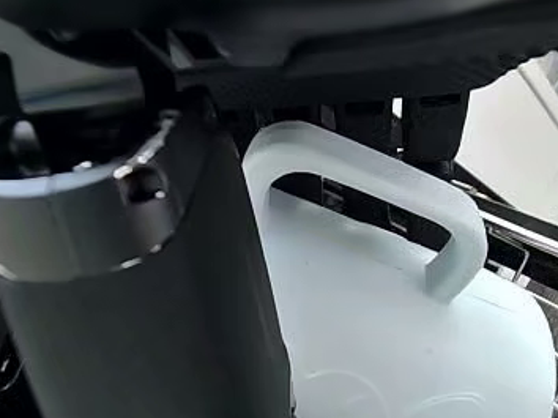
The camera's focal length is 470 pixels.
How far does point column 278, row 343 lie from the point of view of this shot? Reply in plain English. Point column 278, row 343 sits about 0.079 m away.
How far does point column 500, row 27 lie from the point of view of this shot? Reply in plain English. Point column 500, row 27 sits about 0.049 m away.
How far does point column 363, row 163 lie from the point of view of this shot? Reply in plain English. Point column 363, row 163 sits about 0.109 m away.
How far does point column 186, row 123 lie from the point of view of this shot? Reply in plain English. Point column 186, row 123 sits about 0.058 m away.
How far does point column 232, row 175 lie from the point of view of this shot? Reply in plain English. Point column 232, row 175 sits about 0.066 m away.
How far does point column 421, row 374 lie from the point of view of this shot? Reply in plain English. Point column 421, row 374 sits about 0.121 m away.
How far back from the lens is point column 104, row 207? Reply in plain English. Point column 104, row 207 sits about 0.051 m away.
